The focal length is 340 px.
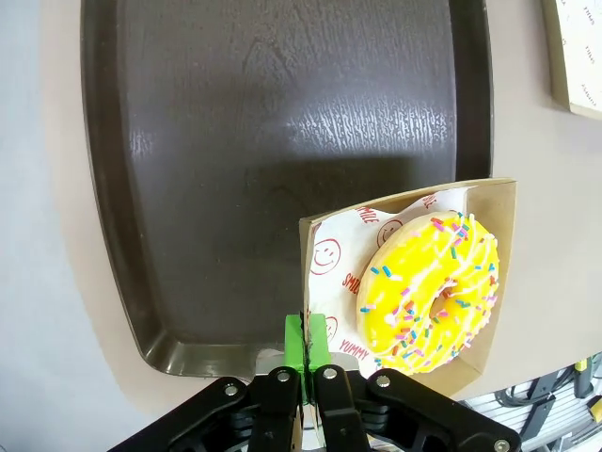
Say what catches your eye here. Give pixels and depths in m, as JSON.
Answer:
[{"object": "yellow donut", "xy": [435, 287], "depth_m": 0.160}]

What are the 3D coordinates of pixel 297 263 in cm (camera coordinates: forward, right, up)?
(26.1, -0.2, -2.5)

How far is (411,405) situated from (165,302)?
24.2 cm

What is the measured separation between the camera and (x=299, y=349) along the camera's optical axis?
0.12 meters

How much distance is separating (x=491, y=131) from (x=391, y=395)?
0.20m

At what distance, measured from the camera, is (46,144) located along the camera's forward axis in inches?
8.98

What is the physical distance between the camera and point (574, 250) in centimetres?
27.1

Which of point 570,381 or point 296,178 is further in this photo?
point 570,381

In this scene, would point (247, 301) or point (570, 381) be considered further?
point (570, 381)

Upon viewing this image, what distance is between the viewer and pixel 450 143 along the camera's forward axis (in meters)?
0.23

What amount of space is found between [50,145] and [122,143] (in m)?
0.08

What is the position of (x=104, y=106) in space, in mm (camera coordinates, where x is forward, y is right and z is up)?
(209, -142, 90)

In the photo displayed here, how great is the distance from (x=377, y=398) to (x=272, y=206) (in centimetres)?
17.5

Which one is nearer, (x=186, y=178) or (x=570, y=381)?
(x=186, y=178)

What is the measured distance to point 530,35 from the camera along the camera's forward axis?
205 millimetres

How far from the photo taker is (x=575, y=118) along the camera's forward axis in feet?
0.75

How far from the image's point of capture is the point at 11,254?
260 millimetres

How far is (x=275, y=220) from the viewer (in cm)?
25.0
